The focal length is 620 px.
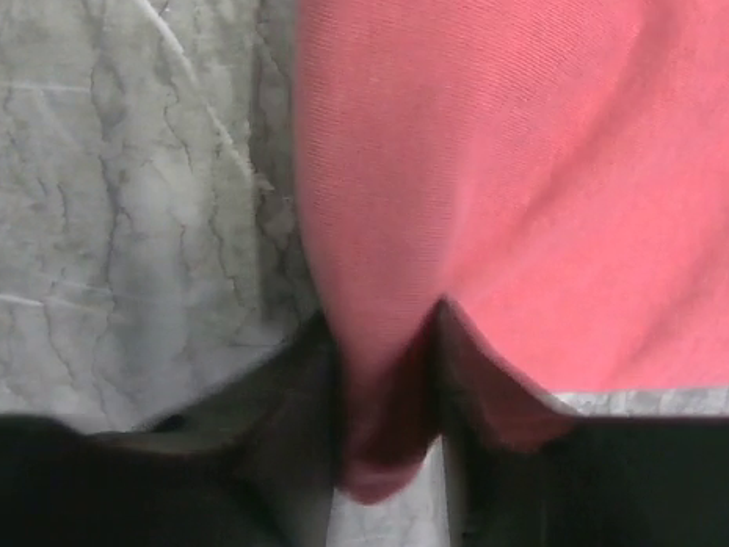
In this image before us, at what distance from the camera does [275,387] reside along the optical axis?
92mm

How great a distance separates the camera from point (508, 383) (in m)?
0.092

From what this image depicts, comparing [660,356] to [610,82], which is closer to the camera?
[610,82]

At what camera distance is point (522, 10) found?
0.123m

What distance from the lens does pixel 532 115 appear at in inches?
5.33

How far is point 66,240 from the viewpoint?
0.406 ft

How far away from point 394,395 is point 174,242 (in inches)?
2.33

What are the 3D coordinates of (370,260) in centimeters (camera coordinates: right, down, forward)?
(0.1, -0.3, 13.2)

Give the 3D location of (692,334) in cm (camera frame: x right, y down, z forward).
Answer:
(10.1, 1.9, 18.4)

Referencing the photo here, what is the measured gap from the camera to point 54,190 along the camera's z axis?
119mm

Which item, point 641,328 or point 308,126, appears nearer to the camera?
point 308,126

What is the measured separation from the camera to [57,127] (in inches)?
4.51

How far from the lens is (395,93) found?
122mm

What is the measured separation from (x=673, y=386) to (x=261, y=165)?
0.502 ft

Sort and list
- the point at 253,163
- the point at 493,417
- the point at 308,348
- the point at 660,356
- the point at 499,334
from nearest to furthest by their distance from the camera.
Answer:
the point at 493,417 < the point at 308,348 < the point at 253,163 < the point at 499,334 < the point at 660,356

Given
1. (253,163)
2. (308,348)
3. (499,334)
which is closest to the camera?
(308,348)

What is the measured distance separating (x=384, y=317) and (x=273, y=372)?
0.137ft

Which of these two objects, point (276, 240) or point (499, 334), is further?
point (499, 334)

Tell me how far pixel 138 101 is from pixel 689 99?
12.7 cm

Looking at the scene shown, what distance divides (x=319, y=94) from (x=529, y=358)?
0.323ft

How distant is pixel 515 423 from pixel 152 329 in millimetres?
91

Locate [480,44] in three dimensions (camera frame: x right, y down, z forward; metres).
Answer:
(0.024, -0.047, 0.123)

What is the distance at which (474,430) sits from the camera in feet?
0.246
